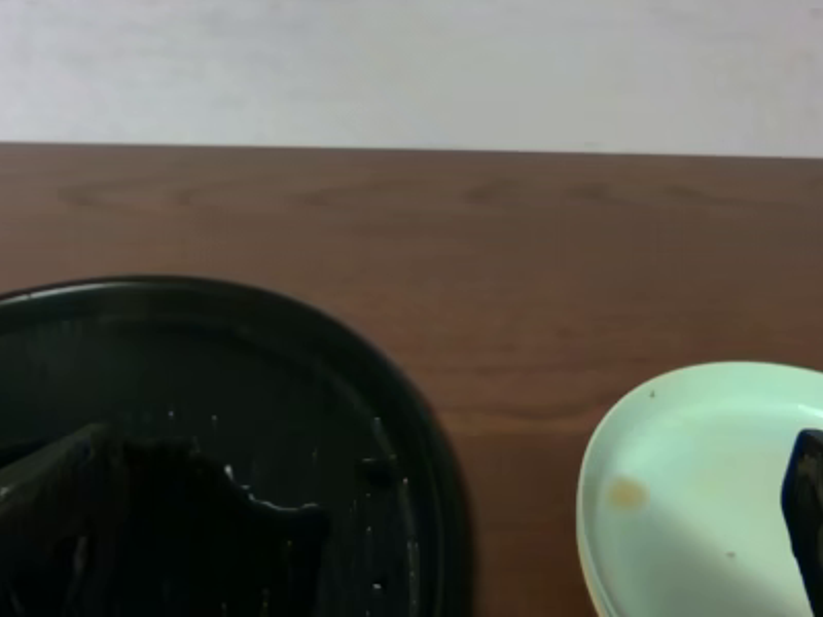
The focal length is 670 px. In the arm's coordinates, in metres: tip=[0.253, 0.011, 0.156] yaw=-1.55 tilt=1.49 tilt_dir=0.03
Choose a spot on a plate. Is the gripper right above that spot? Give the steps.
Plate: at (684, 541)
Spot straight below the gripper: below the picture
Offset right in the picture ≈ 0.086 m
Offset up in the picture ≈ 0.105 m
Picture right, in the arm's axes = (cos(yaw), sin(yaw)) = (cos(-1.55), sin(-1.55)) = (0.021, -1.000)
Picture up, in the arm's axes = (-sin(yaw), cos(yaw)) = (1.000, 0.021)
Move = offset right * picture right + offset up * picture up = 0.086 * (0.021, -1.000) + 0.105 * (1.000, 0.021) = (0.107, -0.084) m
New position = tip + move = (0.253, 0.011) + (0.107, -0.084) = (0.360, -0.073) m
Distance to move = sqrt(0.107^2 + (-0.084)^2) = 0.136 m
Lined up (within 0.02 m)? 0.136 >= 0.02, so no
